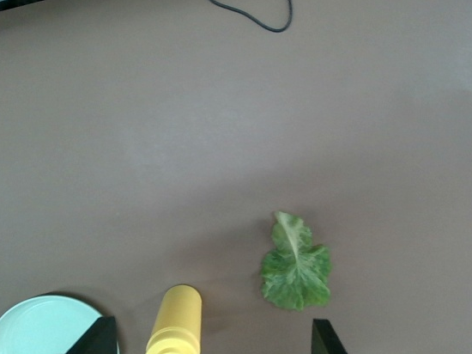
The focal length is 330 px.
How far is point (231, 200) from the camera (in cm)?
52.4
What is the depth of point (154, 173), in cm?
51.0
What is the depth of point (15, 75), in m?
0.48
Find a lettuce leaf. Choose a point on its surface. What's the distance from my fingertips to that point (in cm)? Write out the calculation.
Where the fingertips would meet: at (217, 327), depth ≈ 16.4 cm
Lettuce leaf: at (295, 269), depth ≈ 52.6 cm
Forward = object depth - fingertip depth = 52.6 - 16.4 = 36.2 cm
Right of the fingertips ≈ 9.9 cm
Down from the fingertips ≈ 4.0 cm
Distance = sqrt(forward^2 + right^2 + down^2) = sqrt(36.2^2 + 9.9^2 + 4.0^2) = 37.7 cm
